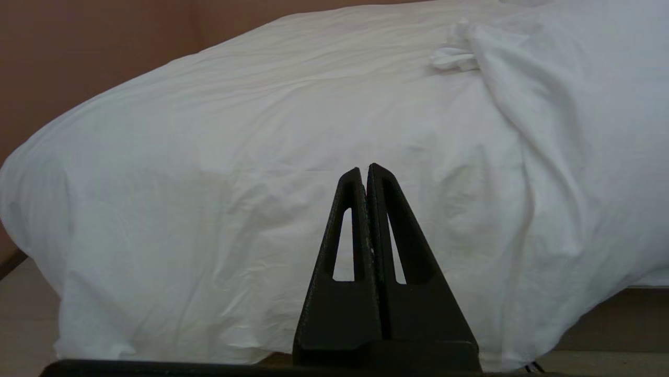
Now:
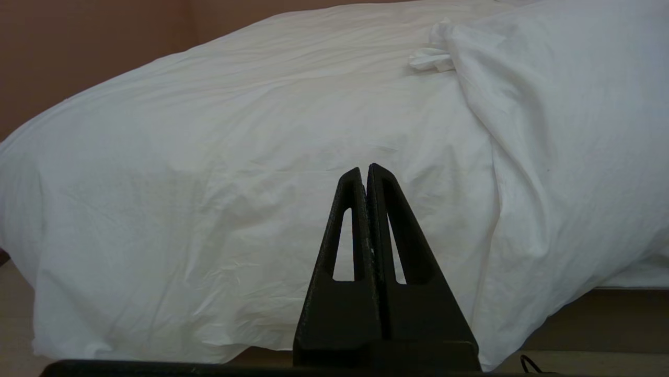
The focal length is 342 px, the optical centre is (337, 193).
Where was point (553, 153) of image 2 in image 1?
[587, 151]
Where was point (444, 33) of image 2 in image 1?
[465, 33]
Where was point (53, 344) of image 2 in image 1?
[78, 347]
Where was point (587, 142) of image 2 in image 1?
[622, 140]
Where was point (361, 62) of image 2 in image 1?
[380, 62]
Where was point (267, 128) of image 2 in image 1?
[294, 128]
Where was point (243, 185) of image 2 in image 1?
[271, 185]
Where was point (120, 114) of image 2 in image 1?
[144, 115]
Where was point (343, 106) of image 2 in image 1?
[369, 105]
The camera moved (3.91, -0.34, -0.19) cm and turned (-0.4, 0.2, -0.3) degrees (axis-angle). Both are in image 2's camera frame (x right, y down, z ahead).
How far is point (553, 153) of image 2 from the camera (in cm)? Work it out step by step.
Same point in image 1: (587, 151)
Lens distortion: small
With the camera's turn undone = (587, 151) rotated by (0.4, -0.2, 0.3) degrees = (586, 150)
Shift in x = 586 - 553 = 33 px
Pixels from centre = 586 - 337 = 249 px
Depth = (focal length * move right - pixels from centre * move ahead) / shift = (342 * 3.91 - 249 * (-0.19)) / 33 = (1337.22 - (-47.31)) / 33 = 1384.53 / 33 = 42.0 cm
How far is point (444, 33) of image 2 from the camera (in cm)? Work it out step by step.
Same point in image 1: (465, 33)
Lens distortion: small
With the camera's turn undone = (465, 33) rotated by (0.4, -0.2, 0.3) degrees = (465, 31)
Shift in x = 465 - 444 = 21 px
Pixels from centre = 465 - 337 = 128 px
Depth = (focal length * move right - pixels from centre * move ahead) / shift = (342 * 3.91 - 128 * (-0.19)) / 21 = (1337.22 - (-24.32)) / 21 = 1361.54 / 21 = 64.8 cm
